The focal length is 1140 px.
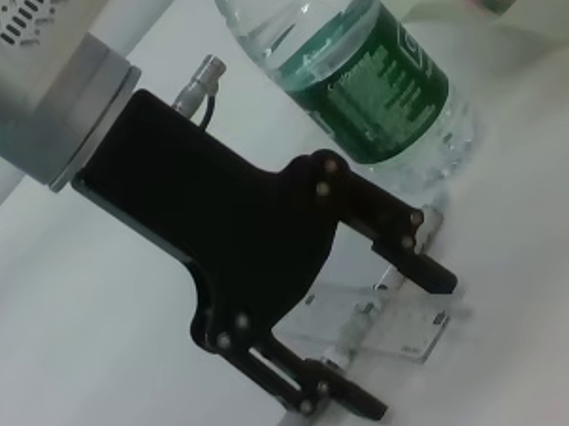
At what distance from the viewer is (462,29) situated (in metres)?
0.62

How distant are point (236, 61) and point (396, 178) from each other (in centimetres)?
27.9

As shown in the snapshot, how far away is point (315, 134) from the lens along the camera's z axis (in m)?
0.65

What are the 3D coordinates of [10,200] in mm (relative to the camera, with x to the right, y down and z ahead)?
(-223, -10, 918)

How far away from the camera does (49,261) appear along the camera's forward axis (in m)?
0.79

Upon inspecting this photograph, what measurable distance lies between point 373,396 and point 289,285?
8.1 centimetres

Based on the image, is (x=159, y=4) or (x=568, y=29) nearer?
(x=568, y=29)

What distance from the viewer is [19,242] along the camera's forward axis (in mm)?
849

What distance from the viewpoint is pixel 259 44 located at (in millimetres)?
502

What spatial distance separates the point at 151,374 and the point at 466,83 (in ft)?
0.73

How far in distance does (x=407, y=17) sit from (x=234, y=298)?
19.4cm

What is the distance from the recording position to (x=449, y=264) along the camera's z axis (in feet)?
1.63

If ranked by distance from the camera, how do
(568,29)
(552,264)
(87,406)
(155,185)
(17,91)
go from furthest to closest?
(87,406) → (568,29) → (552,264) → (155,185) → (17,91)

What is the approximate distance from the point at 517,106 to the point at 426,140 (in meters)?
0.05

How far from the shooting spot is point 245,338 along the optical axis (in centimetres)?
42.3

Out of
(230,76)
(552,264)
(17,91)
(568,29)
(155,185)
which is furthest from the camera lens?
(230,76)

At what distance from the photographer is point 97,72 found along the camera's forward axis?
39.9 centimetres

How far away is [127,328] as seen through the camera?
0.65 meters

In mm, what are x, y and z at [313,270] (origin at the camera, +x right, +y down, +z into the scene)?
(11, 21, 422)

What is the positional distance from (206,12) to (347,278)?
41.1 cm

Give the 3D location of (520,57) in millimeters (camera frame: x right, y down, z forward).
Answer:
(115, -76, 563)

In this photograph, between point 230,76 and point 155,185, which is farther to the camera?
point 230,76

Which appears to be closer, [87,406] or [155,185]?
[155,185]
